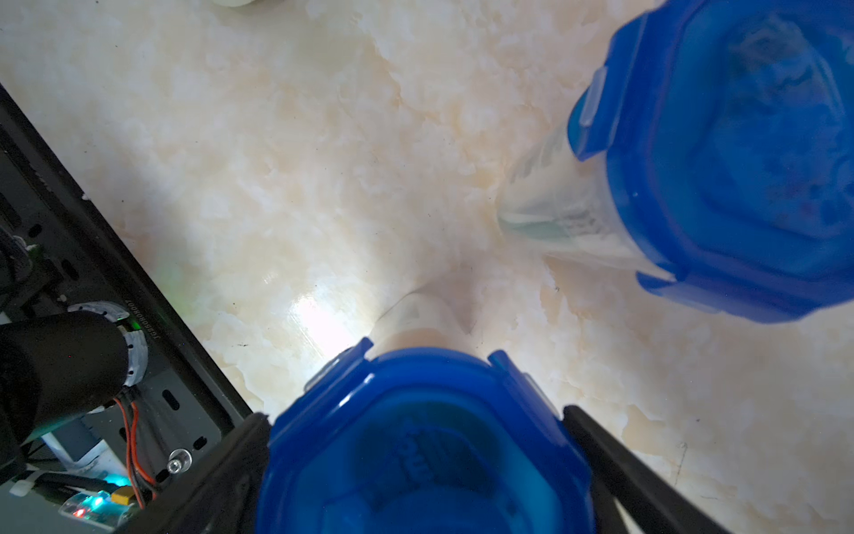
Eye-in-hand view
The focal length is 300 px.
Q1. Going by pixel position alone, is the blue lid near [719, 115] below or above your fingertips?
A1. In the image, the blue lid near [719, 115] is above the fingertips.

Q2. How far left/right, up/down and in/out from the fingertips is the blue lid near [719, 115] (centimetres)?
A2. To get to the blue lid near [719, 115]: 7.5 cm right, 8.4 cm up and 2.0 cm forward.

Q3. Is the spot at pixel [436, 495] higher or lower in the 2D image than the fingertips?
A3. The spot at pixel [436, 495] is lower in the 2D image.

